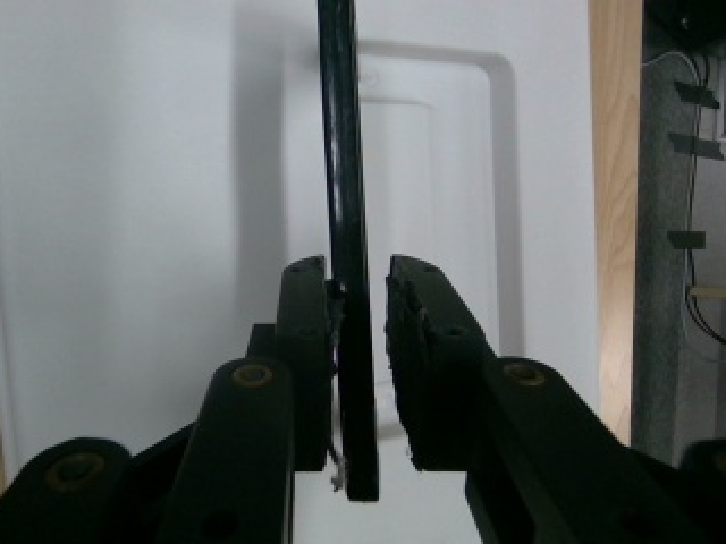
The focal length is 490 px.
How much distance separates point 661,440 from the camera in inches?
51.71

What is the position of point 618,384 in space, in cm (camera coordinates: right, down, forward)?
(18.9, 8.4, 38.4)

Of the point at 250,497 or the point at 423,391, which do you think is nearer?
the point at 250,497

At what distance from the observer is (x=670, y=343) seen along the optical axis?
1313 mm

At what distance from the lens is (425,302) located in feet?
0.294

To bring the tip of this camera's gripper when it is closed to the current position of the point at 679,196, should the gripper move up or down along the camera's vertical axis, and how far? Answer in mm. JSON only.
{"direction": "up", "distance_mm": 198}

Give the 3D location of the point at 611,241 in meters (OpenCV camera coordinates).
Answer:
(0.180, -0.022, 0.376)

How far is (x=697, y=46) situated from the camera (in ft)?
4.062

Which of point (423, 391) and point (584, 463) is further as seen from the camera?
point (423, 391)

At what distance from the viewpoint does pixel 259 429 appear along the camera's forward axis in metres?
0.060

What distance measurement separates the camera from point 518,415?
0.066 meters

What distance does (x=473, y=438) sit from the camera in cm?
8.0

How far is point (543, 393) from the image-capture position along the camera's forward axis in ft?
0.233

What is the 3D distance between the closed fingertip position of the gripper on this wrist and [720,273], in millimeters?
1582

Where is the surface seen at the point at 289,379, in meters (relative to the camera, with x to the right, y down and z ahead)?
(-0.011, 0.016, 0.070)

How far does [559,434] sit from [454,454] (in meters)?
0.024

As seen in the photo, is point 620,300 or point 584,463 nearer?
point 584,463

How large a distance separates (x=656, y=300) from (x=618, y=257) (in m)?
1.061

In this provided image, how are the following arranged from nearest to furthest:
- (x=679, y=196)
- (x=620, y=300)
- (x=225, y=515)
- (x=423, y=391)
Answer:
(x=225, y=515) < (x=423, y=391) < (x=620, y=300) < (x=679, y=196)

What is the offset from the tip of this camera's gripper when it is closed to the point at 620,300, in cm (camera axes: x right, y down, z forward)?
(19.1, 1.5, 26.9)

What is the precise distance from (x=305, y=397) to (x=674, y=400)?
1.515 m

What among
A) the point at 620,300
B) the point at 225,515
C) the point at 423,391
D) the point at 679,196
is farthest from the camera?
the point at 679,196

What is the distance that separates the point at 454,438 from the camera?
0.268 ft

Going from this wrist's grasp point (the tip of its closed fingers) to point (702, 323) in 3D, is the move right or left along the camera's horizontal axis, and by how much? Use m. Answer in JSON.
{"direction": "right", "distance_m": 0.878}

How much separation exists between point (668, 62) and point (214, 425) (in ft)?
4.988

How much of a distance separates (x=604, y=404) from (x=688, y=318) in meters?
1.159

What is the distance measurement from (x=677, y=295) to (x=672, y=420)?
1.047ft
